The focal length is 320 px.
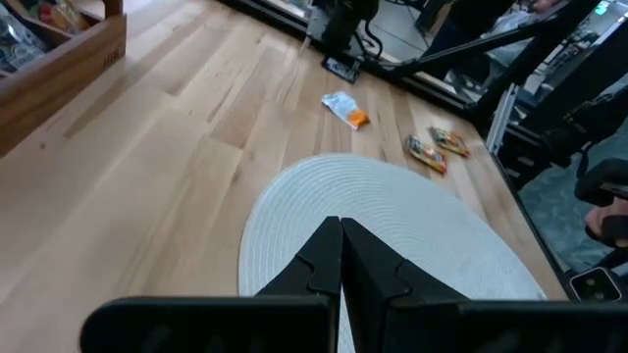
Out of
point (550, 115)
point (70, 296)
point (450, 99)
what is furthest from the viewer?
point (550, 115)

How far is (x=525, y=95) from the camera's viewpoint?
8.921 feet

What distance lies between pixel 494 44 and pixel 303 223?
543mm

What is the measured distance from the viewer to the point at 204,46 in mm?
456

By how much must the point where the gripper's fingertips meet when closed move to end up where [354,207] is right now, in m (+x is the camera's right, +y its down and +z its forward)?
(0.032, 0.012, 0.241)

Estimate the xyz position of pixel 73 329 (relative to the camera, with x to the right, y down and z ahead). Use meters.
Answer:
(-0.138, 0.086, 0.178)

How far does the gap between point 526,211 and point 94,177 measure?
1.965ft

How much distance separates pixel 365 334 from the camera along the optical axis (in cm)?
7.4

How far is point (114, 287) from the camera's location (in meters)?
0.201

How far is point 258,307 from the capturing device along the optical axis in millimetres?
34

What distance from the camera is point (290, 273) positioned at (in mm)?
67

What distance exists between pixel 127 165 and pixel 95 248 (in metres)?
0.081

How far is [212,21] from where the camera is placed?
52.1cm

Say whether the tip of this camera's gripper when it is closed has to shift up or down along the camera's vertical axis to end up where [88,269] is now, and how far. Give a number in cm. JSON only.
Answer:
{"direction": "down", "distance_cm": 3.9}

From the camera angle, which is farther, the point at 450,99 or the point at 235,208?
the point at 450,99

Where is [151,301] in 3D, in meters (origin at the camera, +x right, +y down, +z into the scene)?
(-0.018, 0.013, 0.034)

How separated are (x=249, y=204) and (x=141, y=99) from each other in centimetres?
16.4

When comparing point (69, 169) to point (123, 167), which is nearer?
point (69, 169)

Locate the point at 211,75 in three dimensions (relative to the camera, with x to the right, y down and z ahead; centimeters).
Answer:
(-13.7, -13.6, 41.2)

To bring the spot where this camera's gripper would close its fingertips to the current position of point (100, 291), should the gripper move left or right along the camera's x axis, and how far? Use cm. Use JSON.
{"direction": "left", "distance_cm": 14.5}

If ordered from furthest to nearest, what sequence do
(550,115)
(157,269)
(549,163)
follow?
(550,115) → (549,163) → (157,269)

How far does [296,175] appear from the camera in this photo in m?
0.346

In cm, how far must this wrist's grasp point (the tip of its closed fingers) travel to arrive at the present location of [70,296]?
18.3

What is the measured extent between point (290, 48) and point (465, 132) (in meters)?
0.393

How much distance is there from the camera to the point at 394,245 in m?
0.334

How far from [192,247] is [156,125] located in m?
0.142
